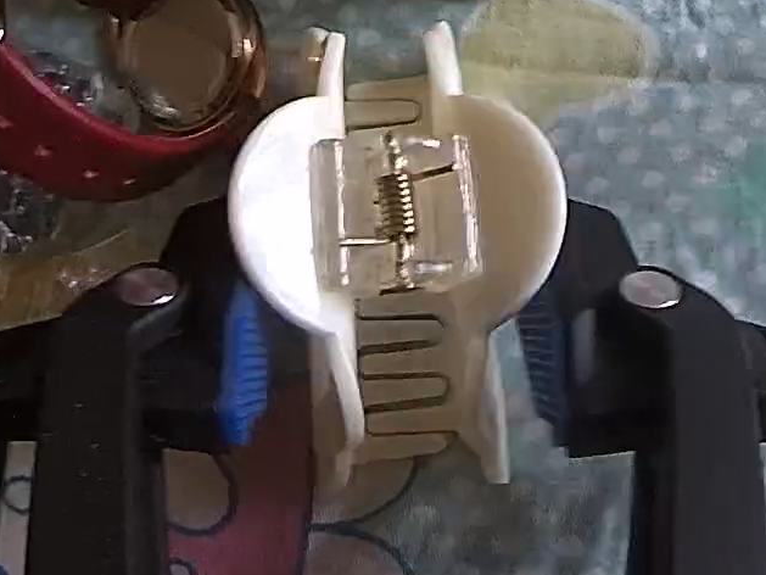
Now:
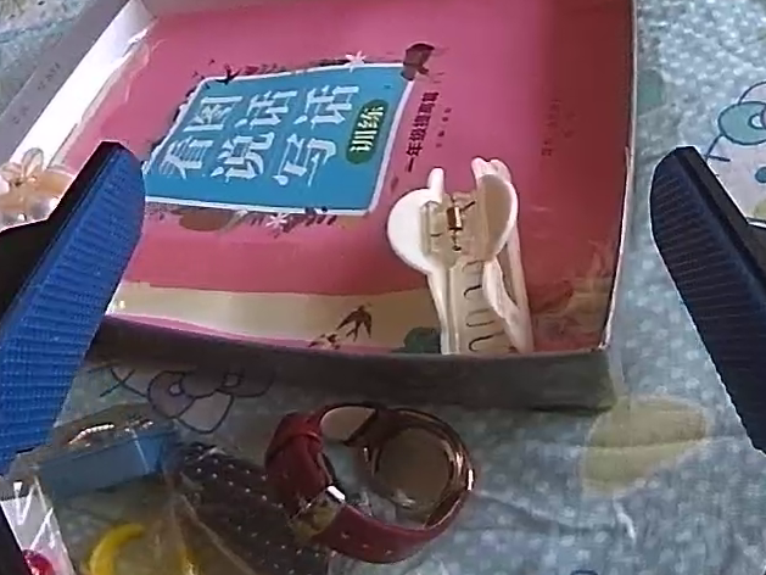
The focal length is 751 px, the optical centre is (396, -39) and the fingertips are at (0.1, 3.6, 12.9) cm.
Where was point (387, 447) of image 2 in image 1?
[146, 19]
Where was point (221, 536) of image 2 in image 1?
out of view
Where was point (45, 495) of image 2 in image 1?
out of view
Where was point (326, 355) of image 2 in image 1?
out of view
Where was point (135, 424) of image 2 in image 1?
out of view
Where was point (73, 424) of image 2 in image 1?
out of view
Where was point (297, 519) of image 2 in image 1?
out of view
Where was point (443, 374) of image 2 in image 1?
out of view
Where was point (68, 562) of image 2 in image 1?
out of view
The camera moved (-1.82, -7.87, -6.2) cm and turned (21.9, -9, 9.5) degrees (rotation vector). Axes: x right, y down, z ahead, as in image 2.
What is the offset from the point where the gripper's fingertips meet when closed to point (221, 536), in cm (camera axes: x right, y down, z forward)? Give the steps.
Same point in image 1: out of view, so can't triangulate
Depth by eye ≈ 17.0 cm
Right of the camera ≈ -5.2 cm
Down from the camera ≈ 17.1 cm
From the fingertips = (right, down, depth) - fingertips = (-5.2, 17.1, 17.0) - (0.1, 3.6, 12.9) = (-5.3, 13.5, 4.1) cm
Between the fingers? no
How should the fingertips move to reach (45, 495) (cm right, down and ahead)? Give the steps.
Same point in image 1: out of view, so can't triangulate
Depth by eye ≈ 18.5 cm
Right of the camera ≈ -11.9 cm
Down from the camera ≈ 18.1 cm
From the fingertips = (right, down, depth) - fingertips = (-11.9, 18.1, 18.5) - (0.1, 3.6, 12.9) = (-12.0, 14.5, 5.6) cm
Between the fingers? no
